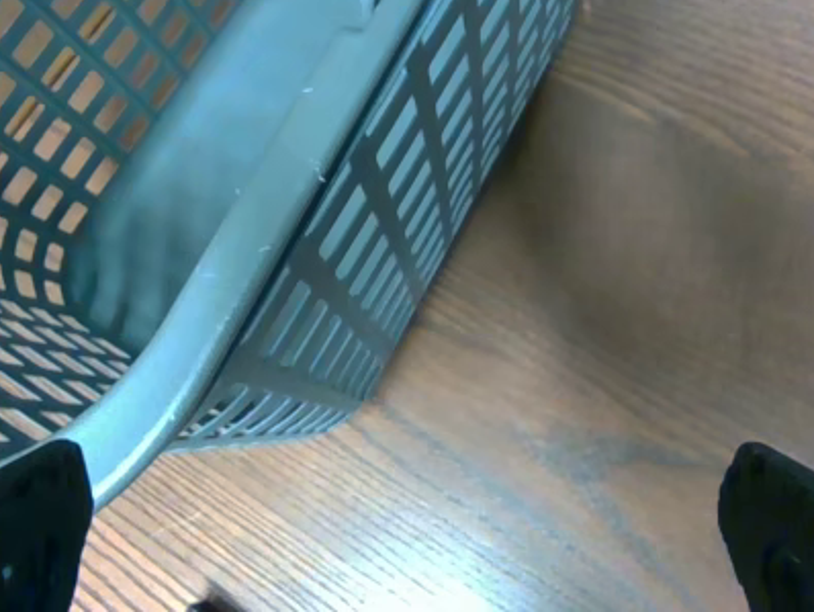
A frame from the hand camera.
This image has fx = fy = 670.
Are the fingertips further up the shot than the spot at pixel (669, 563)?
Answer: Yes.
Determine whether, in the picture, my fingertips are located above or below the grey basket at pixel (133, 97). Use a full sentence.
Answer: In the picture, the fingertips are below the grey basket at pixel (133, 97).
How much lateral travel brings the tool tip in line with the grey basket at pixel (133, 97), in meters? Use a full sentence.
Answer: Measured left/right from the fingertips, the grey basket at pixel (133, 97) sits 0.178 meters to the left.
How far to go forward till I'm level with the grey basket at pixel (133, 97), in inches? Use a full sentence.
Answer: Looking down the gripper's axis, the fingertips are behind the grey basket at pixel (133, 97) by 14.5 inches.
